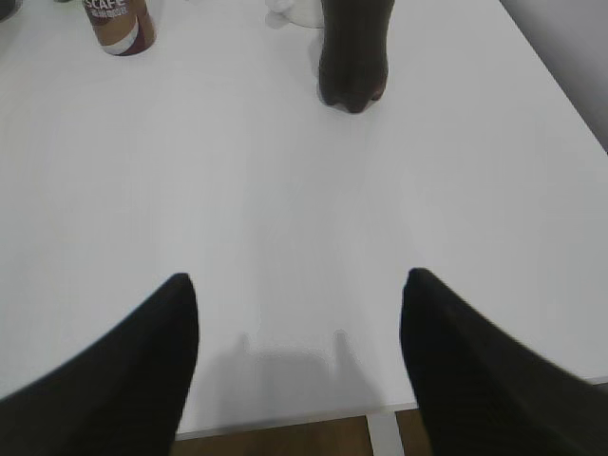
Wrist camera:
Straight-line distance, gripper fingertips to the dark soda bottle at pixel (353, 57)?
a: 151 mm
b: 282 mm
b
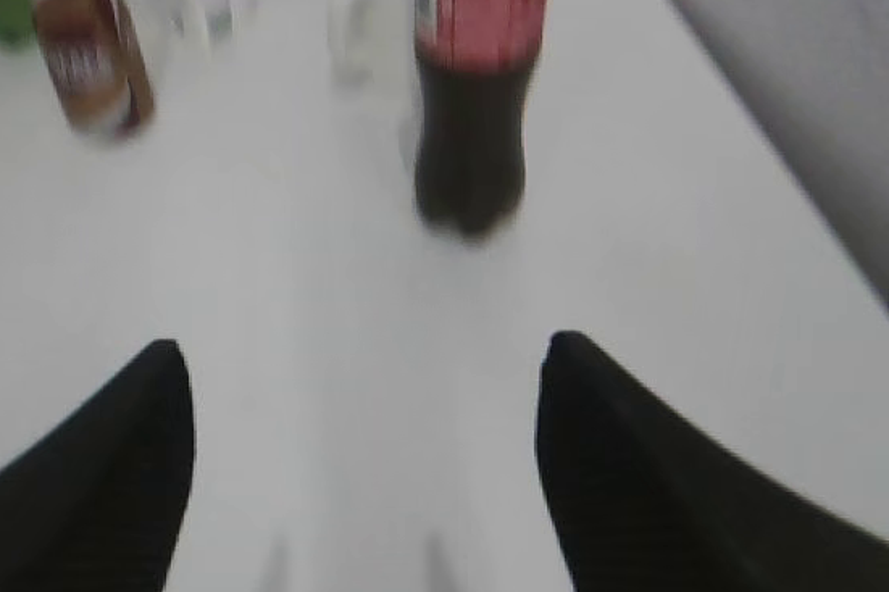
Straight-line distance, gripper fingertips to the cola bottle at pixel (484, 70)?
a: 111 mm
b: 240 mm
b
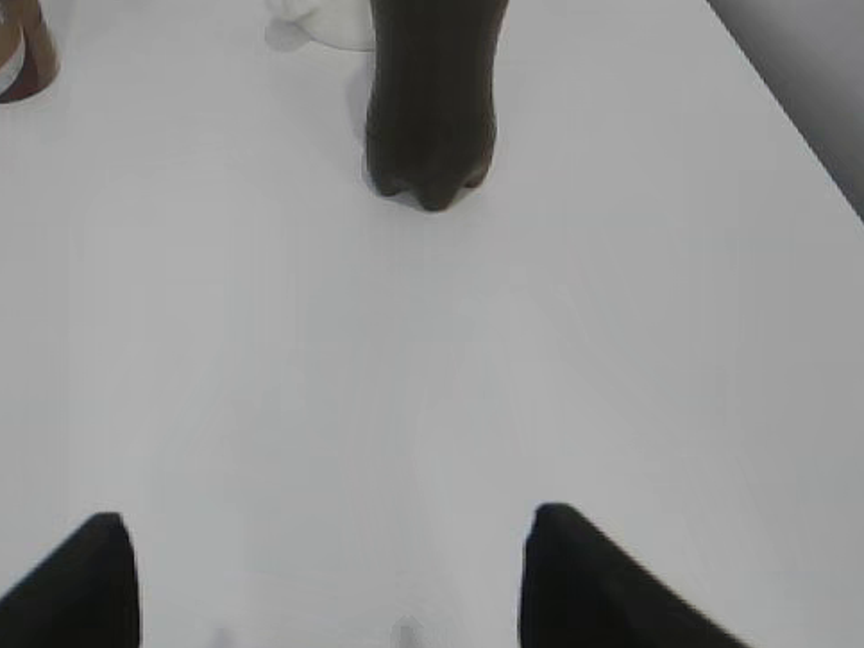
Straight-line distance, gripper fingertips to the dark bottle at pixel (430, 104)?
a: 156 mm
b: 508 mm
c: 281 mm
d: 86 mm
c
